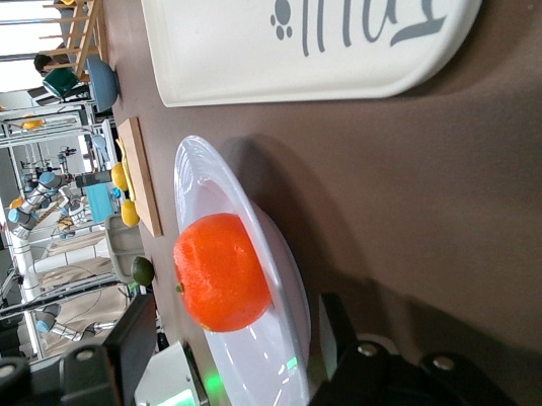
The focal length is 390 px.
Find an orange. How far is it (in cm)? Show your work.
Pixel: (223, 289)
Opposite edges: (197, 221), (239, 328)
Size in the image = sqrt((239 - 197)^2 + (328 - 221)^2) = 115 px
True size ≈ 7.1 cm
Distance from the camera = focal length * true size / size in the image = 390 * 7.1 / 115 = 24.1 cm
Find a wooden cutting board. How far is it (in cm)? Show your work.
Pixel: (131, 138)
Opposite edges: (126, 120), (153, 235)
Size in the image = sqrt((153 - 126)^2 + (235 - 120)^2) = 118 px
True size ≈ 24.3 cm
Distance from the camera = focal length * true size / size in the image = 390 * 24.3 / 118 = 80.3 cm
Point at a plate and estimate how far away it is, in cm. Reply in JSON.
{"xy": [261, 359], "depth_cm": 28.1}
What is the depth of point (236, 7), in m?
0.223
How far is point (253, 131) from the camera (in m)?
0.244
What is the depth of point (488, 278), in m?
0.110
